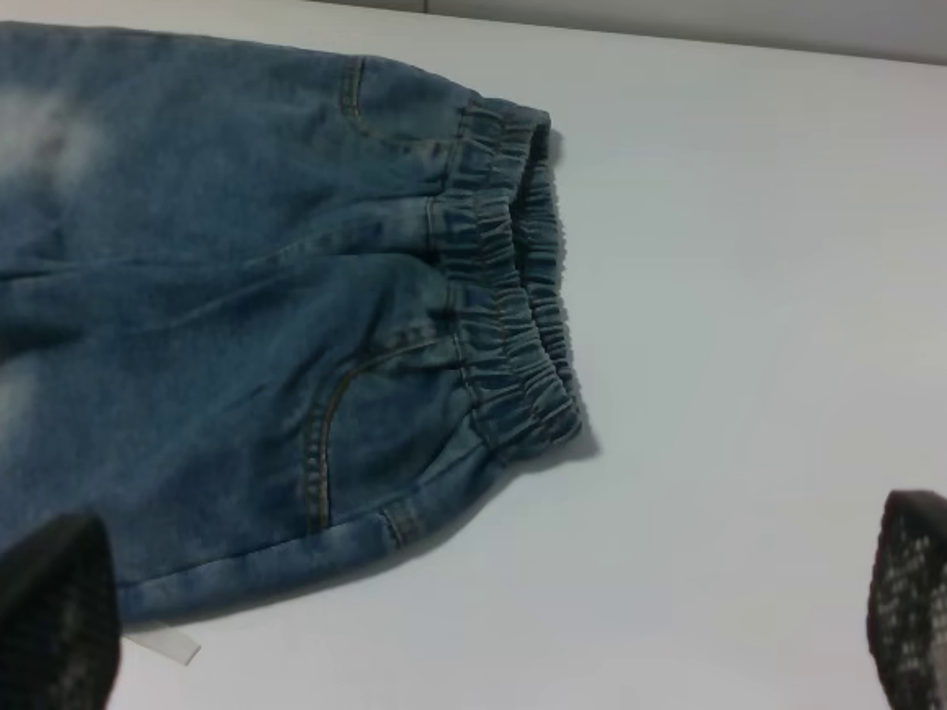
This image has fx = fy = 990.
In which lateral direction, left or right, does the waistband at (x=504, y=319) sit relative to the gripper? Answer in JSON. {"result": "right"}
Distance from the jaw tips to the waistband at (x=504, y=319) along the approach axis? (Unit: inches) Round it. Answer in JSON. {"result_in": 13}
